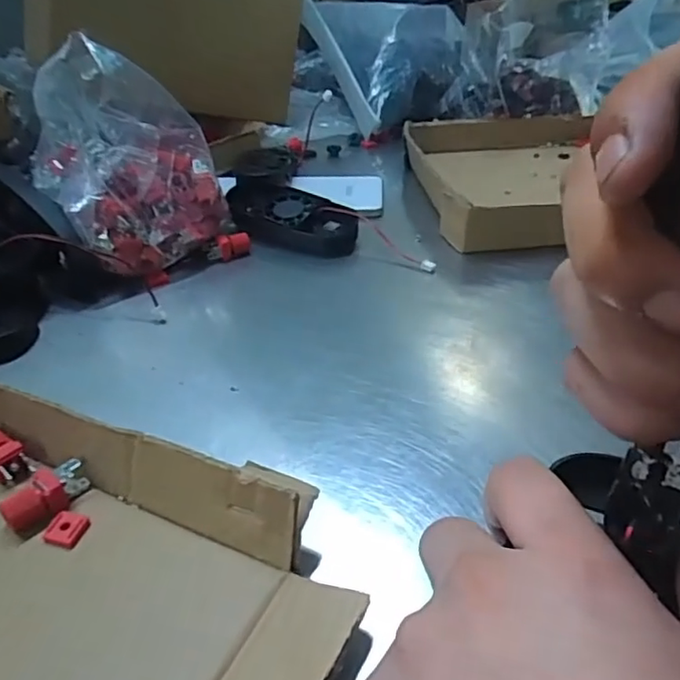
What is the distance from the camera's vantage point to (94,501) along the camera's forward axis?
25.3 cm

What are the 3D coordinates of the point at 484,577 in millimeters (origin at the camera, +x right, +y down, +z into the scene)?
(35, 58, 148)

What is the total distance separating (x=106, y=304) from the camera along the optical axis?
399mm

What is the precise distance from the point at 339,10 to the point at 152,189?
42.4 cm

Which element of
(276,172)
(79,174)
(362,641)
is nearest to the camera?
(362,641)

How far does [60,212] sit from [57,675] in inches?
11.26

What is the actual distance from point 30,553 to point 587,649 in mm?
203

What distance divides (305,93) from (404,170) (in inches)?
10.66

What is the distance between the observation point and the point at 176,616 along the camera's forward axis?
0.21 m

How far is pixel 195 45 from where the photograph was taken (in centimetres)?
61.9

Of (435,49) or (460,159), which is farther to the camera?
(435,49)

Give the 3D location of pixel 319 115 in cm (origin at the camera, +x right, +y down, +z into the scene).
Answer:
(-2.3, -25.4, 68.0)

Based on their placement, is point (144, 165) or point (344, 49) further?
point (344, 49)

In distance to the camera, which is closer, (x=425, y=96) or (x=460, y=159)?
(x=460, y=159)

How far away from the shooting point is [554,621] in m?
0.13

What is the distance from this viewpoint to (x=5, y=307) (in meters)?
0.37

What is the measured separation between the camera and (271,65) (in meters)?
0.69

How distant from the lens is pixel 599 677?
122 mm

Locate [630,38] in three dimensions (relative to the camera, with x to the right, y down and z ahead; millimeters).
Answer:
(320, -332, 662)

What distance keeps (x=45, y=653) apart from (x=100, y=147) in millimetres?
308

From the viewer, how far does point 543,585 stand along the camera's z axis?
0.14 meters

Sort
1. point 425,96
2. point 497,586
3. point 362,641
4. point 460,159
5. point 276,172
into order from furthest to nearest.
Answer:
point 425,96
point 460,159
point 276,172
point 362,641
point 497,586

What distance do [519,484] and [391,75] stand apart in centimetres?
57.8
